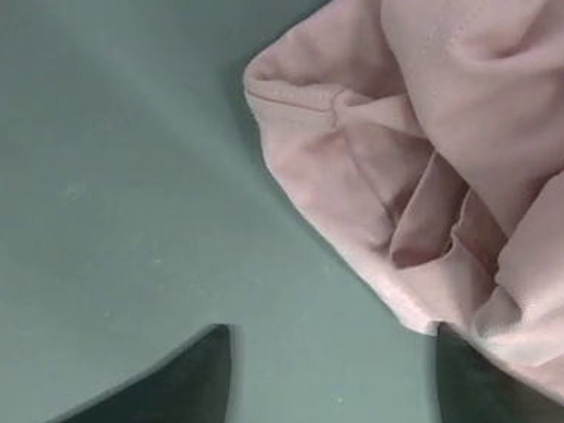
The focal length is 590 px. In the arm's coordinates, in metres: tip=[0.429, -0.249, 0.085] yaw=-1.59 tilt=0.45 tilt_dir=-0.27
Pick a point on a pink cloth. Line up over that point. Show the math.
Pink cloth: pixel (537, 126)
Where the gripper would land: (311, 240)
Error right in the image ~ 0.062 m
Error up in the image ~ 0.046 m
Image right, in the arm's axes = (cos(yaw), sin(yaw)) = (cos(-1.59), sin(-1.59)) = (-0.019, -1.000)
Image up, in the arm's axes = (-sin(yaw), cos(yaw)) = (1.000, -0.019)
Move = error right * image right + error up * image up = 0.062 * (-0.019, -1.000) + 0.046 * (1.000, -0.019) = (0.045, -0.063) m
New position = tip + move = (0.429, -0.249) + (0.045, -0.063) = (0.474, -0.312) m
Length of the move = sqrt(0.045**2 + (-0.063)**2) = 0.077 m
Lined up before moving (within 0.02 m)? 0.077 >= 0.02, so no
